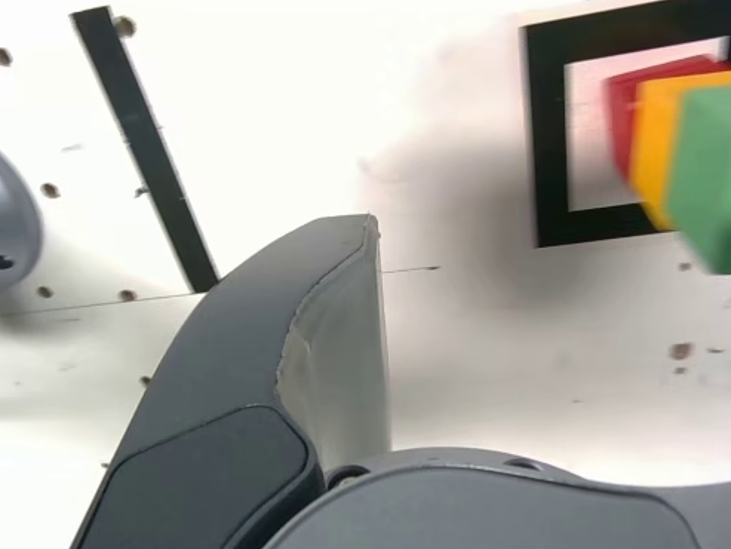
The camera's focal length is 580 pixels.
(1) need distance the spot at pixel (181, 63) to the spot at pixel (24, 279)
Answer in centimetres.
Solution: 16.9
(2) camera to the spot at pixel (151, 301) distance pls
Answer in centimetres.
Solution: 33.5
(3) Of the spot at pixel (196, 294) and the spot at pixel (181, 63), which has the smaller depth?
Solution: spot at pixel (181, 63)
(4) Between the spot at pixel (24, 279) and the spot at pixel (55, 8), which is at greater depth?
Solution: spot at pixel (24, 279)
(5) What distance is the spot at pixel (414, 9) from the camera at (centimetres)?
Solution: 23.8
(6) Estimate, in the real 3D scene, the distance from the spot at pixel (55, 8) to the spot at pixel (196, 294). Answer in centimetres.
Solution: 15.4
